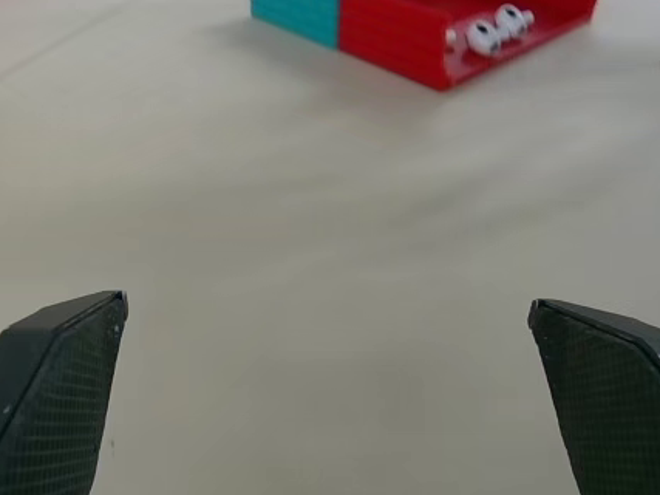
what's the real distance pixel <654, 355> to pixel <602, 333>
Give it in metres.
It comes to 0.008 m.
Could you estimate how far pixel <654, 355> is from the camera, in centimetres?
Maybe 7.5 cm.
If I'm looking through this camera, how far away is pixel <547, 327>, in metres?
Looks like 0.094 m.
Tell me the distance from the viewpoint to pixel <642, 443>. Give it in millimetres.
Pixel <642, 443> sits about 73 mm away.
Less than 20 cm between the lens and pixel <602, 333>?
yes
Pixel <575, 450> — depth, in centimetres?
Pixel <575, 450> sits about 8.6 cm away.
